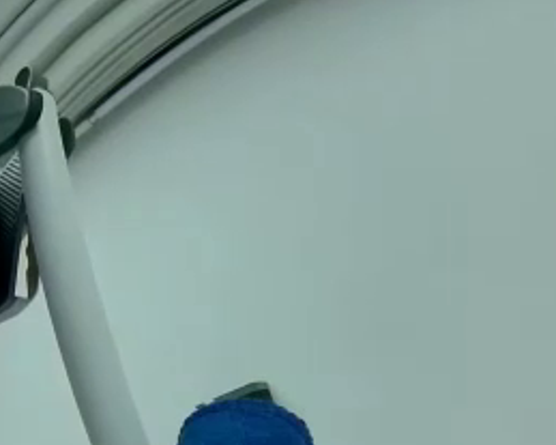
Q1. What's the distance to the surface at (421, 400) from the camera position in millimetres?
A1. 632

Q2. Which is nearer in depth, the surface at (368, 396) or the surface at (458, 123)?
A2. surface at (368, 396)

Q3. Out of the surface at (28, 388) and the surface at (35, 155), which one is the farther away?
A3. surface at (28, 388)

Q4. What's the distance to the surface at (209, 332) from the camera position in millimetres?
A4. 869

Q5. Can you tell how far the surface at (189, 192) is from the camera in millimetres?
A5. 1137

